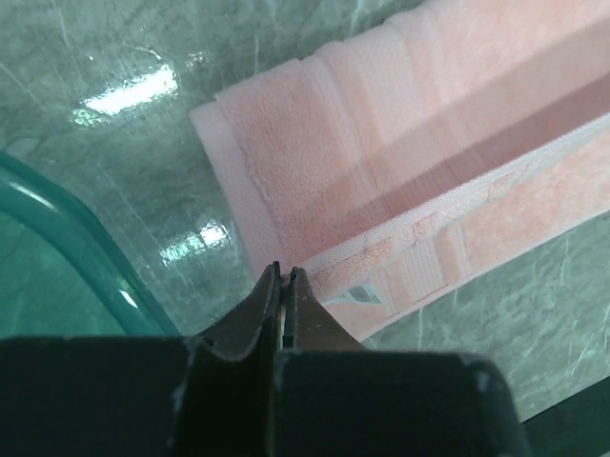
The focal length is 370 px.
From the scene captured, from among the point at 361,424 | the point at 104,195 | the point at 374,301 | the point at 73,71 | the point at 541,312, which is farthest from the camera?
the point at 541,312

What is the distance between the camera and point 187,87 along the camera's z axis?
0.199 metres

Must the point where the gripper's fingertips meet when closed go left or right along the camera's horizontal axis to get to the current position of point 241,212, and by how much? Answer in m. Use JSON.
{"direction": "left", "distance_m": 0.028}

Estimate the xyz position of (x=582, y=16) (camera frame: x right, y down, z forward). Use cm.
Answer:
(16.9, -13.0, 22.4)

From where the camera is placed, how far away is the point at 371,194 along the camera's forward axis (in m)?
0.217

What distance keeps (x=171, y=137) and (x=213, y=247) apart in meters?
0.070

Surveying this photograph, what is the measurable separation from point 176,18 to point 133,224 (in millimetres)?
114

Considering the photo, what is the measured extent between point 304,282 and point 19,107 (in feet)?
0.569

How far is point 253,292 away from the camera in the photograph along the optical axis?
113 mm

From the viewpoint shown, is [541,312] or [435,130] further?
[541,312]

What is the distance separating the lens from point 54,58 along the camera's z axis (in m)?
0.181

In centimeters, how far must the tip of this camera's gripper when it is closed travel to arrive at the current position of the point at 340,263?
3.9

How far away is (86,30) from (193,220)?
109 millimetres

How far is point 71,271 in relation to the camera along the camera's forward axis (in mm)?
219

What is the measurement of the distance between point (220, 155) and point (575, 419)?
46.3 cm

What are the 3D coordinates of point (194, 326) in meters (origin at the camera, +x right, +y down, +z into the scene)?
(-0.073, 0.064, 0.251)

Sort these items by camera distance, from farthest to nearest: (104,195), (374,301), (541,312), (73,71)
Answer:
1. (541,312)
2. (374,301)
3. (104,195)
4. (73,71)

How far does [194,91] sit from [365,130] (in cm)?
9.5

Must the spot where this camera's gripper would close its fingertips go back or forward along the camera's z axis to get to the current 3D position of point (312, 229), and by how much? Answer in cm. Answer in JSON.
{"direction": "forward", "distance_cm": 6.3}

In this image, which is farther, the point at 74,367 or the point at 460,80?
the point at 460,80

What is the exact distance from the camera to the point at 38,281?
21.6cm

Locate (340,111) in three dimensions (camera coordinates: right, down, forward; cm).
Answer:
(2.0, -6.5, 20.2)

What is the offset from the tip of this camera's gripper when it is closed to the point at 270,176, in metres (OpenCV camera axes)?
(-0.012, -0.047, 0.052)

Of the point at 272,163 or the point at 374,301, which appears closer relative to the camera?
the point at 272,163

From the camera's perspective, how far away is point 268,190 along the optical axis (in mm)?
203

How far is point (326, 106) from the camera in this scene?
0.654ft

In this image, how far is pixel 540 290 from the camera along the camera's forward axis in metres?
0.319
